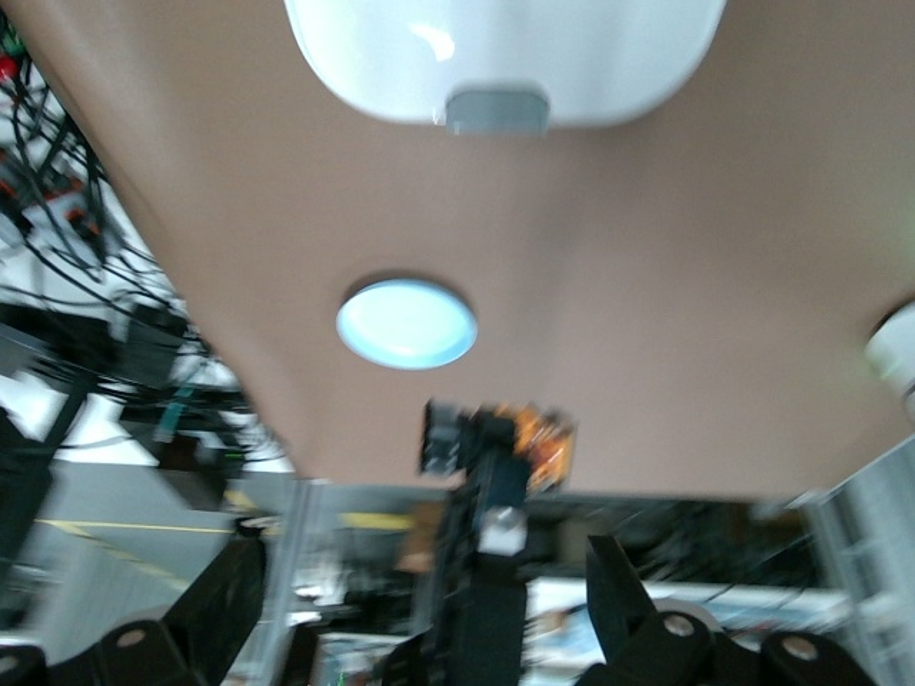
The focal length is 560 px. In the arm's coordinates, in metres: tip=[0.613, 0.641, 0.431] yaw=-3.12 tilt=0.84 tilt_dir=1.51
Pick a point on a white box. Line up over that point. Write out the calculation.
White box: at (499, 50)
Spot straight below the gripper: (478, 64)
Gap right in the image ≈ 0.012 m
Gap up in the image ≈ 0.009 m
Image right, in the arm's axes = (cos(yaw), sin(yaw)) = (cos(-3.12), sin(-3.12)) = (-1.000, -0.022)
Image up, in the arm's axes = (-sin(yaw), cos(yaw)) = (0.022, -1.000)
Move = gap right · image right + gap up · image up = 0.012 · (-1.000, -0.022) + 0.009 · (0.022, -1.000) = (-0.012, -0.009) m
Goal = tip + move = (0.613, 0.641) + (-0.012, -0.009) = (0.601, 0.632) m
Distance to move = √((-0.012)² + (-0.009)²) = 0.015 m
Lined up to begin with (within 0.02 m)? 0.015 < 0.02, so yes
